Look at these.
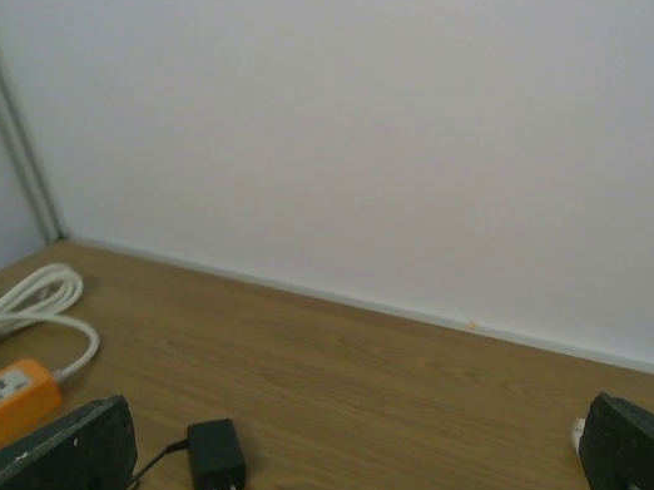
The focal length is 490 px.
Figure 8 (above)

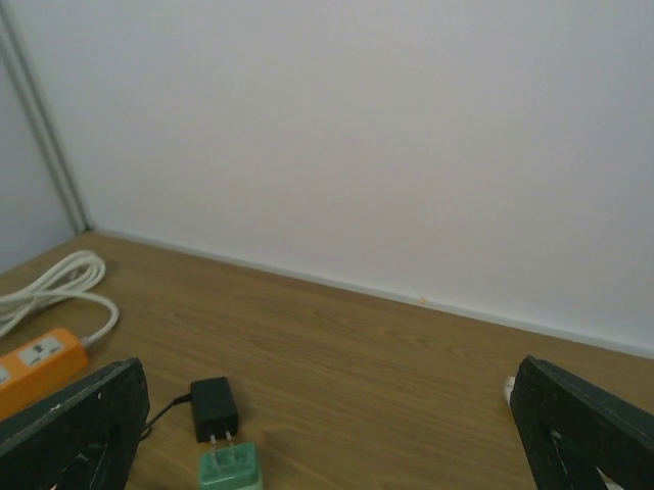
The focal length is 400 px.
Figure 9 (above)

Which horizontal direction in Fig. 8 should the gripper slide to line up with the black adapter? left
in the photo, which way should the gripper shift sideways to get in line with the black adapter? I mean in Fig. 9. left
